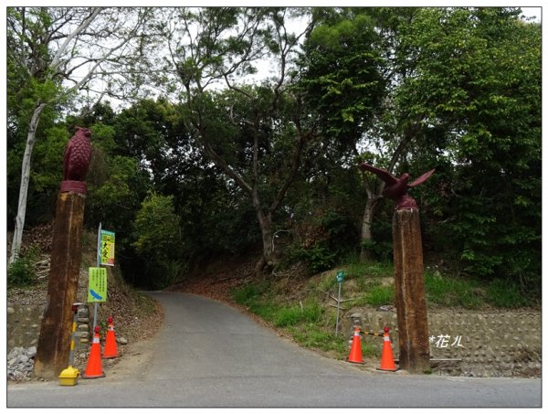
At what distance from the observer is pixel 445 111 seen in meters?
12.9

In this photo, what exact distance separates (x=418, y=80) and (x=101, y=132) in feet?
33.5

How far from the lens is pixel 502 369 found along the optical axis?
10914 millimetres

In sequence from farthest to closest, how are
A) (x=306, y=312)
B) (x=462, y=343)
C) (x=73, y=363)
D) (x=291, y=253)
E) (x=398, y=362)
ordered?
(x=291, y=253)
(x=306, y=312)
(x=462, y=343)
(x=398, y=362)
(x=73, y=363)

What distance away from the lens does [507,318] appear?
40.2 ft

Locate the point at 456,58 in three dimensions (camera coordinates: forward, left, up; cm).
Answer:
(1266, -511, 417)

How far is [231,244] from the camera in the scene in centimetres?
2503

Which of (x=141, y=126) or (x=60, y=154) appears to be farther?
(x=141, y=126)

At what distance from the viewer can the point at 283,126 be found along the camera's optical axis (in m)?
22.0

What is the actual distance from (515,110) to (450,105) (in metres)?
1.77

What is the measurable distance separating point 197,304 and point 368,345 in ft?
31.9

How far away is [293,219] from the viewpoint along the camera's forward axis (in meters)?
20.5

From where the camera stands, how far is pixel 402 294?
8.56 meters

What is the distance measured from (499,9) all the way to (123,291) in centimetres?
1601

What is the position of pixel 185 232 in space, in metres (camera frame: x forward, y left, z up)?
(29.11, 5.68, -1.65)

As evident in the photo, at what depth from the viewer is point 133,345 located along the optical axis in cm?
1071

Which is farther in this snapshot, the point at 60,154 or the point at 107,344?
the point at 60,154

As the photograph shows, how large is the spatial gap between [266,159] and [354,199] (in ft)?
22.6

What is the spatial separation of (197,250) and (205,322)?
15.8m

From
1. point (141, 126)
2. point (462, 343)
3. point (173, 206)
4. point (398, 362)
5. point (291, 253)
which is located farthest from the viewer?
point (173, 206)

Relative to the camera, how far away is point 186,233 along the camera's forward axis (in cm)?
2908

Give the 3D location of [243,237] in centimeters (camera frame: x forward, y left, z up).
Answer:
(2473, 167, -165)

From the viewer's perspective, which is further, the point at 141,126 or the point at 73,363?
the point at 141,126
